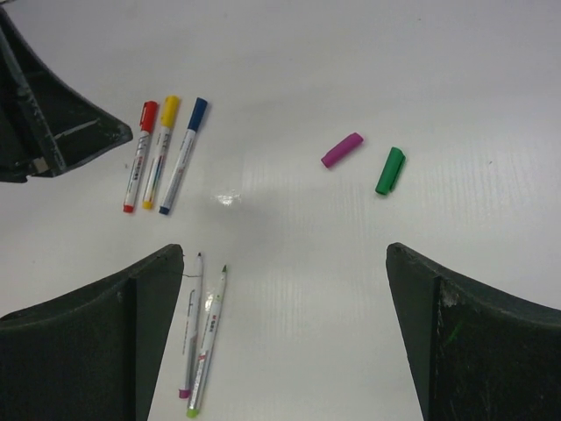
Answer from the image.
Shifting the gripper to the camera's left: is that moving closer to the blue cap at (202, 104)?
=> yes
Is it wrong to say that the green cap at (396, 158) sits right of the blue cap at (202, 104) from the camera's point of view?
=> no
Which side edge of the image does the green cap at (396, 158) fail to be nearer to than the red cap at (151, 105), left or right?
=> left
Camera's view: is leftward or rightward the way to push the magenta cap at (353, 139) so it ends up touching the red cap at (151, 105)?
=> leftward
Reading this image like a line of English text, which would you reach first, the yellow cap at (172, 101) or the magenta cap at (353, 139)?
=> the yellow cap
